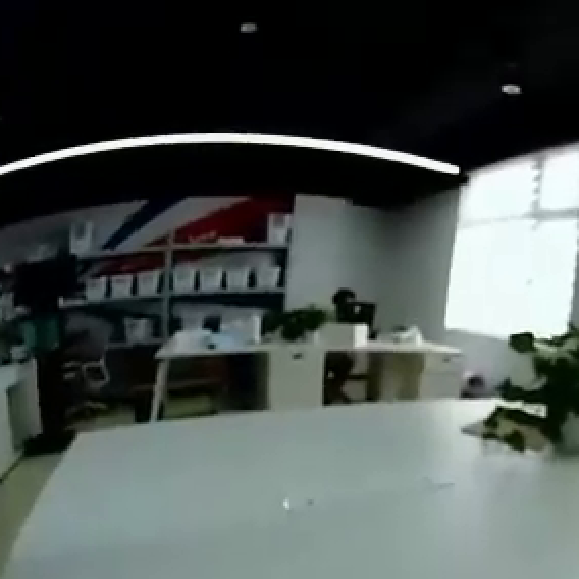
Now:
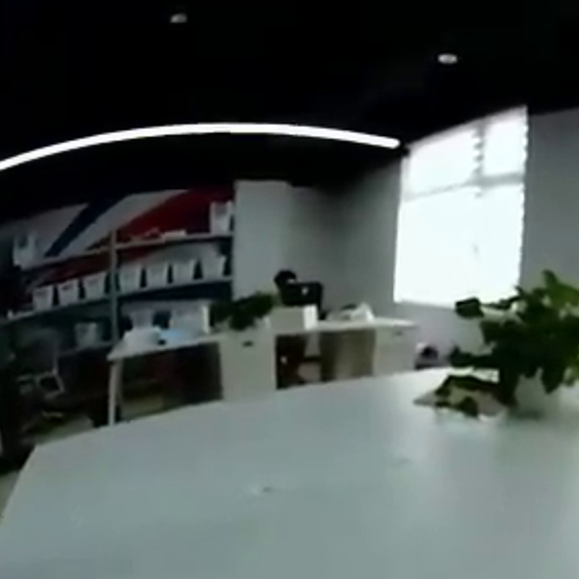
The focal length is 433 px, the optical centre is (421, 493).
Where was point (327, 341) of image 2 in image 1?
[375, 361]
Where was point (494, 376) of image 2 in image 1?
[542, 411]
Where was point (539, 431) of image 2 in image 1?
out of view
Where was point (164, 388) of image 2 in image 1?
[210, 391]
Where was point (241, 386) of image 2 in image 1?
[287, 397]
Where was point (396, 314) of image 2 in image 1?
[445, 341]
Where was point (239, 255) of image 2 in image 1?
[294, 268]
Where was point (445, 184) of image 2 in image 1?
[502, 215]
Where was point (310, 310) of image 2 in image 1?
[361, 329]
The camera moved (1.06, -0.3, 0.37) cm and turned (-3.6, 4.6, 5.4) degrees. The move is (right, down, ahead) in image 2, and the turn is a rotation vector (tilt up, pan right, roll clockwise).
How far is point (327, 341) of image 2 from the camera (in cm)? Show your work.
In image 1: (375, 361)
Lens distortion: too large to triangulate
Depth ≈ 378.5 cm
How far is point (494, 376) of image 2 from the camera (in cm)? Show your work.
In image 1: (542, 411)
Lens distortion: small
Without the rotation = (542, 411) rotated by (3.6, -4.6, -5.4) degrees = (497, 375)
Parallax in x = 497 - 494 = 3 px, too small to triangulate
Depth ≈ 98.2 cm
